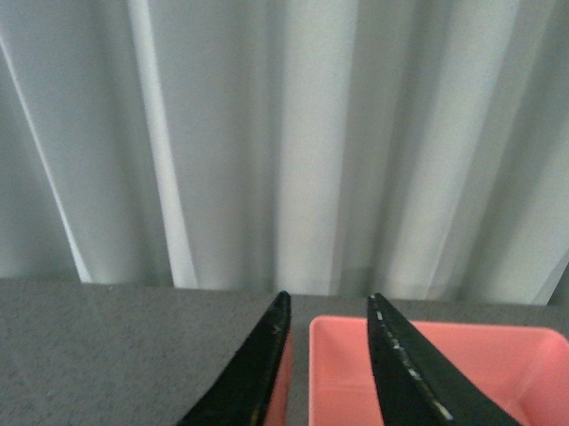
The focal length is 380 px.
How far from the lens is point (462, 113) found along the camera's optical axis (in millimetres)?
395

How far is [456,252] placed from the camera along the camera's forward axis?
504 millimetres

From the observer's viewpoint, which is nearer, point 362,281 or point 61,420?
point 61,420

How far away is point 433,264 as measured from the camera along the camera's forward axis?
49.8 cm

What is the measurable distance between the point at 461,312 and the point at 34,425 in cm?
52.3

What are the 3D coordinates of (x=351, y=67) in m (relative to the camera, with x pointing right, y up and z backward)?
(0.069, 0.150, -0.385)

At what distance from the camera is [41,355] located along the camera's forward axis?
44.0 cm

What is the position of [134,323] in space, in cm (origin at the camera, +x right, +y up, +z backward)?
(-19.5, -14.5, -48.6)

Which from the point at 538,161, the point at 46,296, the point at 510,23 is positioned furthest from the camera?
the point at 46,296

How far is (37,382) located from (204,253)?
23.4cm

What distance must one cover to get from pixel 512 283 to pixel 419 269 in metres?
0.13

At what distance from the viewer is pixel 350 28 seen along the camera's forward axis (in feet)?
1.19

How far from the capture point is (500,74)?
384 millimetres

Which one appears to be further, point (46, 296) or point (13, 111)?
point (46, 296)

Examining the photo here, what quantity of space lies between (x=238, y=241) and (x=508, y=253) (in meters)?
0.37

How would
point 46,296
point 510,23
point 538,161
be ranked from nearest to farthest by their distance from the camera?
point 510,23, point 538,161, point 46,296

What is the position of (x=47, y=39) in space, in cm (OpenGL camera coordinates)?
(-24.4, 17.9, -38.9)

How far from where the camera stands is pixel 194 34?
379 millimetres

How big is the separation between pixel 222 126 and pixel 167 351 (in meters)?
0.28

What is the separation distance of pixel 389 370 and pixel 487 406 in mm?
22

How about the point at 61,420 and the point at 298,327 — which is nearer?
the point at 61,420

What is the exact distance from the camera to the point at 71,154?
1.484 feet

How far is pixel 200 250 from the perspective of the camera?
510 mm
